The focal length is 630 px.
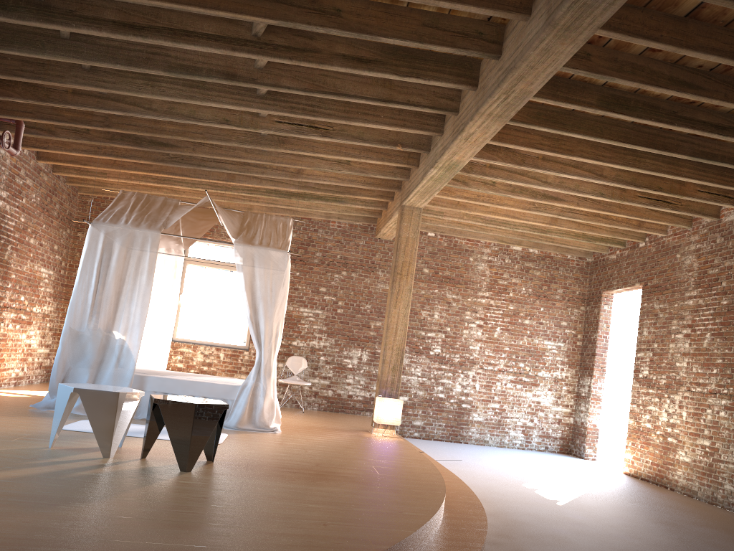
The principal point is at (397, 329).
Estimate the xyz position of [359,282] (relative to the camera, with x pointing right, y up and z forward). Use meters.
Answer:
(-0.69, 0.84, 11.14)

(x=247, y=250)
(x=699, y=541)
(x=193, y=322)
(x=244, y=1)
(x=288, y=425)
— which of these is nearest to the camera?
(x=244, y=1)

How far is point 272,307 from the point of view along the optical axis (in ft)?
24.3

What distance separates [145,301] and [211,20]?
3.26m

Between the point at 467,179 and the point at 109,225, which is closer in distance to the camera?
the point at 109,225

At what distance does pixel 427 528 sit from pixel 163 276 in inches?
252

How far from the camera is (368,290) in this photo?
440 inches

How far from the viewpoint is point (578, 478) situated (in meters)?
8.79

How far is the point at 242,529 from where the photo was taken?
128 inches

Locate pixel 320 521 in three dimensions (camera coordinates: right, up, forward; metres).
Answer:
(-0.43, -1.08, 3.57)

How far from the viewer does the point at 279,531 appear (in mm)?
3272

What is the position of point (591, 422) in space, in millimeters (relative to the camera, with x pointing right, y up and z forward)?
(3439, -1632, 11231)

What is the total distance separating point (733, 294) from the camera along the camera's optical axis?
7997 millimetres

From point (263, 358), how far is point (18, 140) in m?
3.66

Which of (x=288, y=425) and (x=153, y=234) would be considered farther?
(x=288, y=425)

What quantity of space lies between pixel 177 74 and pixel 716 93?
4.57m

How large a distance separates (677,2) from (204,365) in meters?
8.61

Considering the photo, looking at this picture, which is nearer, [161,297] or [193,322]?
[161,297]

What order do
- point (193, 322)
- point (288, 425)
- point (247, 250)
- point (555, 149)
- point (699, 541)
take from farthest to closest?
point (193, 322), point (288, 425), point (247, 250), point (555, 149), point (699, 541)

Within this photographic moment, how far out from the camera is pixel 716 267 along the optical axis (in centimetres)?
839

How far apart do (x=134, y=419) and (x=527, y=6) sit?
5.60 m

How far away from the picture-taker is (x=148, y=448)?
4.82 m

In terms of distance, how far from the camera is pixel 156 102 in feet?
21.7
